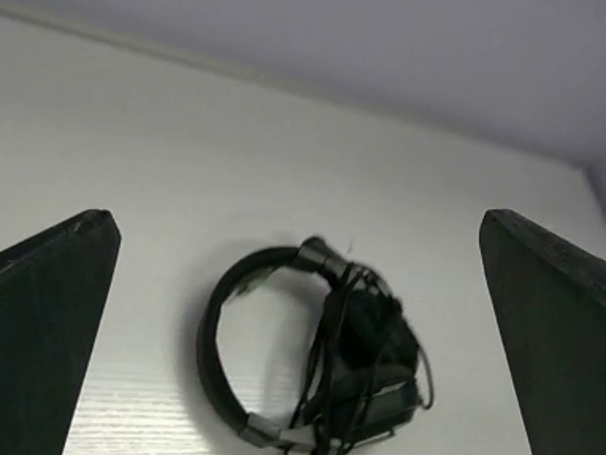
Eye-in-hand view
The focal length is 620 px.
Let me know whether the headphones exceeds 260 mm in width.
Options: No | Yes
No
